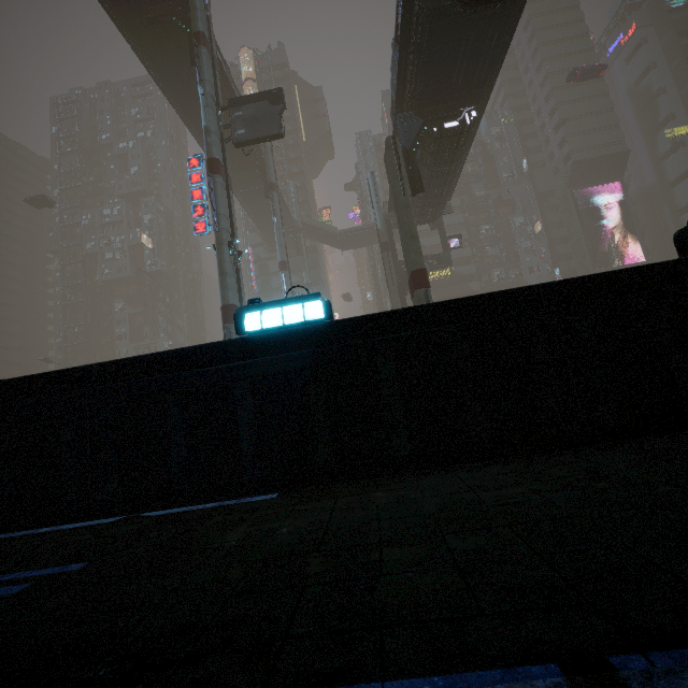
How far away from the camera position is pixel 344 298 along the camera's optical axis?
66.8 m

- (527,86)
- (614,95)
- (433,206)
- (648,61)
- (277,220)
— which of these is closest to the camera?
(433,206)

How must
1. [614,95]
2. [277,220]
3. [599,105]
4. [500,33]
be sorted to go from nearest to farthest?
[500,33], [277,220], [599,105], [614,95]

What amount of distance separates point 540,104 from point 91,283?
292 feet

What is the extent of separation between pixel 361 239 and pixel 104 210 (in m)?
50.8

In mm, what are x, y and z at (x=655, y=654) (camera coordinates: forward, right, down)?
(1092, 988, 984)

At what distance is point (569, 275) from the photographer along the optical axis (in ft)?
196

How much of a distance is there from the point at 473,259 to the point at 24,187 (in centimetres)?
9915

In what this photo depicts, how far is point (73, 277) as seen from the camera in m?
65.0

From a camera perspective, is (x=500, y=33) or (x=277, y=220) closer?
(x=500, y=33)

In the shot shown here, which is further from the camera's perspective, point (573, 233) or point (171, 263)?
point (171, 263)

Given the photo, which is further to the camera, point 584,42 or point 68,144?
point 68,144

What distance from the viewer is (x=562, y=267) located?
59438 millimetres

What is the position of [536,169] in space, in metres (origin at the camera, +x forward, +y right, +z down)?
(62.56, 35.09, -31.77)

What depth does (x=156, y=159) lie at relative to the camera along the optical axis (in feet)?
231

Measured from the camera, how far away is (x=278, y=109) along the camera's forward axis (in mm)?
21891

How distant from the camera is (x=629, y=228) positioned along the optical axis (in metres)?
58.1

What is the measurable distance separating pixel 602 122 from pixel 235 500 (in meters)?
78.3

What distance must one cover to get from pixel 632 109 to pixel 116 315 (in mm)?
116562

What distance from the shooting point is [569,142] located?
56469 millimetres

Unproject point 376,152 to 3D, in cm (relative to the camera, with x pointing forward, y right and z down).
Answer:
(6425, 612, -3584)

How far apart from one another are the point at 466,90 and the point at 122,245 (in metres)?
66.3

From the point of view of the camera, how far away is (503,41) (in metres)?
17.0
